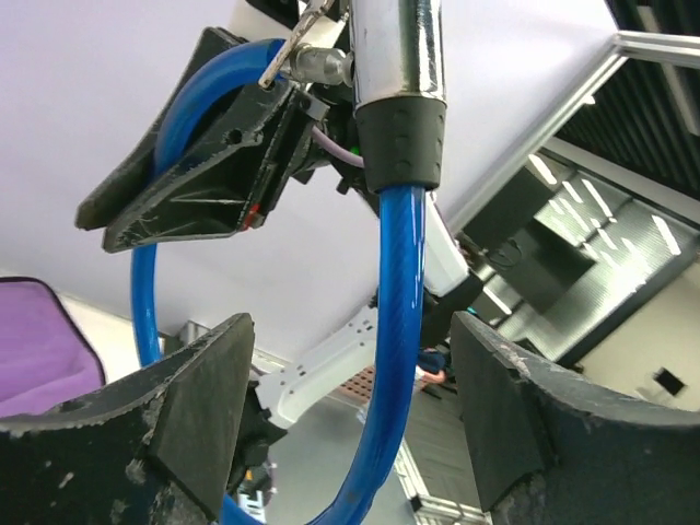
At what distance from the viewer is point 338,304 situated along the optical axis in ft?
2.98

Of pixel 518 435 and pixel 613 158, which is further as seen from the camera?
pixel 613 158

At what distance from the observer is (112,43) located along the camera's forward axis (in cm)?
55.8

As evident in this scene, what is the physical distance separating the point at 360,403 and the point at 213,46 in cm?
93.7

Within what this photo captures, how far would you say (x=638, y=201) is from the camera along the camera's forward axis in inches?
147.52

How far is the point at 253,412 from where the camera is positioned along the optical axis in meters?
0.55

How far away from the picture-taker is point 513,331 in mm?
4076

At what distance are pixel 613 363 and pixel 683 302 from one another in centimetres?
74.4

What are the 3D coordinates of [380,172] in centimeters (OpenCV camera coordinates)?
(0.6, -2.3, 11.2)

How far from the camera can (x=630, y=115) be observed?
3166 mm

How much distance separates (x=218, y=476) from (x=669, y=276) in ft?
14.07

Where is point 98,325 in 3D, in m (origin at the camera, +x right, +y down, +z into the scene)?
(-0.405, 0.100, 0.665)

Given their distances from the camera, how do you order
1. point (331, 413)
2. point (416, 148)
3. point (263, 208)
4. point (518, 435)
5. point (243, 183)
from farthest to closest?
1. point (331, 413)
2. point (263, 208)
3. point (243, 183)
4. point (416, 148)
5. point (518, 435)

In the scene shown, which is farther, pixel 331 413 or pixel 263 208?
pixel 331 413

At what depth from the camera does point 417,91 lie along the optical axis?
0.11 m

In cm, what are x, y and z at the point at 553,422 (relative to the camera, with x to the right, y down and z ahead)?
(3.3, 2.7, 7.1)

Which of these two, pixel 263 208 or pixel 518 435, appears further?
pixel 263 208

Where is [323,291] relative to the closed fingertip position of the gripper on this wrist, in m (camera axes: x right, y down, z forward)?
(-0.066, 0.042, 0.729)

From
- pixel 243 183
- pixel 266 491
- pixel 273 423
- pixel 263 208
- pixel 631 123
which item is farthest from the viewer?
pixel 631 123

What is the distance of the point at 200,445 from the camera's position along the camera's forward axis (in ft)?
0.32

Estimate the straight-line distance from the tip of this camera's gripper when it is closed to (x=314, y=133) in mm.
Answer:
161

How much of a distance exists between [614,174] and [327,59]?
4471 mm

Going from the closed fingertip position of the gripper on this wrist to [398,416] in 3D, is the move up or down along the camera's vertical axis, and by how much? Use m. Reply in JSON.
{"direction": "down", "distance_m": 0.026}

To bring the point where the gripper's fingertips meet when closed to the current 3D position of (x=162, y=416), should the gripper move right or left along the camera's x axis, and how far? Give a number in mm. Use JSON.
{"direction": "left", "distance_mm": 34}

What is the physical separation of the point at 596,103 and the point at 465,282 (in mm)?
3650

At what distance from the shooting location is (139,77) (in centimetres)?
58.6

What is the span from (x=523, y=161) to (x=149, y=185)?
779mm
